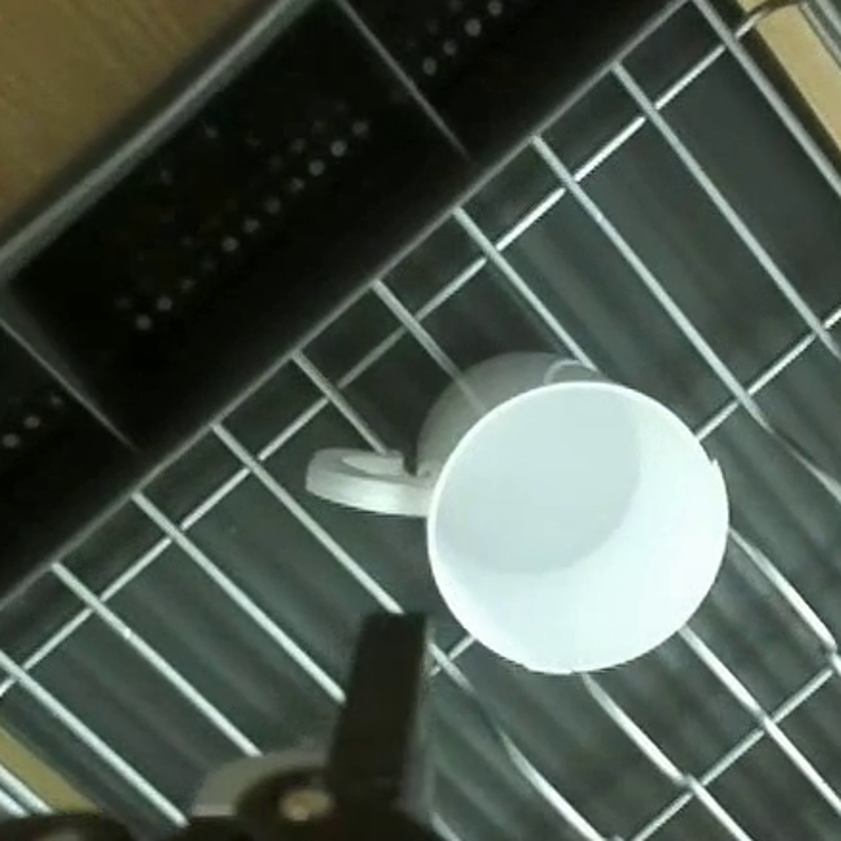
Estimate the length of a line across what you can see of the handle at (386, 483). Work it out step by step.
Actual size: about 3.1 cm
Edges: (306, 471), (431, 491)
Size in pixels = sqrt((431 - 306)^2 + (491 - 471)^2) = 127 px
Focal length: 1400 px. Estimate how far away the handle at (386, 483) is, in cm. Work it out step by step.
Distance = focal length * actual size / size in pixels = 1400 * 3.1 / 127 = 34.2 cm
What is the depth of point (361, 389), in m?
0.415
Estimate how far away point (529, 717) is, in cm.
45.6
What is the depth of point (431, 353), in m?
0.413
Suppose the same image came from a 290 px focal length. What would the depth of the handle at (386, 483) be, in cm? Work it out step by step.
Distance = focal length * actual size / size in pixels = 290 * 3.1 / 127 = 7.1 cm
